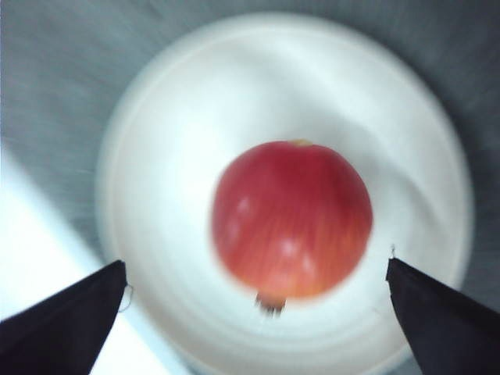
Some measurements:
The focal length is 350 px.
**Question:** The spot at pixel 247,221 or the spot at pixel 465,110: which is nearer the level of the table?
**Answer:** spot at pixel 465,110

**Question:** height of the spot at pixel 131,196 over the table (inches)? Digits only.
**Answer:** 0.7

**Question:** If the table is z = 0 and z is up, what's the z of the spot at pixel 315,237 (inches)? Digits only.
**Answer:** 2.6

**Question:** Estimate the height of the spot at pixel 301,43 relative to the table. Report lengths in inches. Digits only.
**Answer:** 0.8

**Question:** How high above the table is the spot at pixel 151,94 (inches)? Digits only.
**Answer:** 0.9

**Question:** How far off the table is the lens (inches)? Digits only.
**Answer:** 7.9

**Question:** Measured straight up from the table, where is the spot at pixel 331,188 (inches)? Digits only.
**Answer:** 2.3

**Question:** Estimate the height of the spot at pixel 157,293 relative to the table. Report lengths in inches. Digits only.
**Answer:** 0.6

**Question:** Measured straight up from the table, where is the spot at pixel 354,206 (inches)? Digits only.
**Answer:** 2.1

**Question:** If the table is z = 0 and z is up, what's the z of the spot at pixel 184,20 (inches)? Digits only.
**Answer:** 0.0

